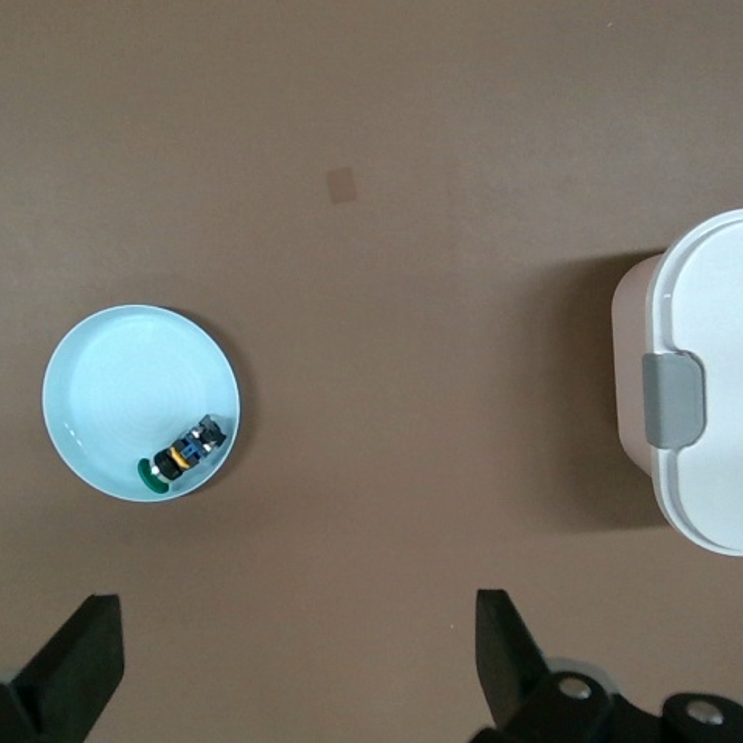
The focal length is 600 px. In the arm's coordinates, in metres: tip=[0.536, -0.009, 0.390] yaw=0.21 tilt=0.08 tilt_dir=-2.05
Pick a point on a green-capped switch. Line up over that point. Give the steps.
Green-capped switch: pixel (184, 454)
Where the gripper would land: (351, 381)
Offset right in the image ≈ -0.147 m
Offset up in the image ≈ -0.058 m
Image right, in the arm's axes = (cos(yaw), sin(yaw)) = (cos(0.21), sin(0.21)) = (0.978, 0.208)
Image up, in the arm's axes = (-sin(yaw), cos(yaw)) = (-0.208, 0.978)
Move = offset right × image right + offset up × image up = -0.147 × (0.978, 0.208) + (-0.058) × (-0.208, 0.978) = (-0.132, -0.087) m
New position = tip + move = (0.536, -0.009) + (-0.132, -0.087) = (0.404, -0.096) m
Distance to move = √((-0.132)² + (-0.087)²) = 0.158 m
Lined up to begin with (within 0.02 m)? 0.158 ≥ 0.02, so no
